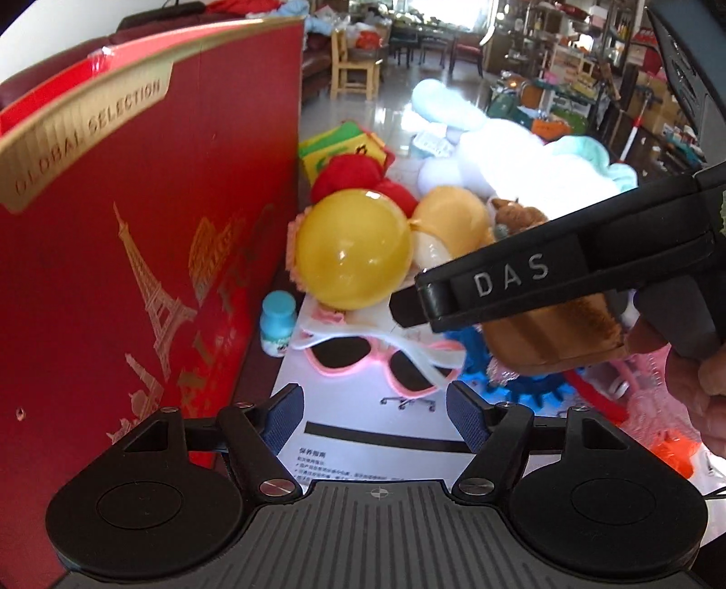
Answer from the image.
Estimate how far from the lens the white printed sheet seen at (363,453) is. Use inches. approx. 7.9 in
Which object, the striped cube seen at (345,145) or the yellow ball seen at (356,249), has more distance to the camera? the striped cube
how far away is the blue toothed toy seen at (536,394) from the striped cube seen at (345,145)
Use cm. approx. 30.4 cm
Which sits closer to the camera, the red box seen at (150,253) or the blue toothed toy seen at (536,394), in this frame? the red box
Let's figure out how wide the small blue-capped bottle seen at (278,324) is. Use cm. approx. 2.9 cm
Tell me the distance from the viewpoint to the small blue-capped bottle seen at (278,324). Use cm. approx. 25.5 cm
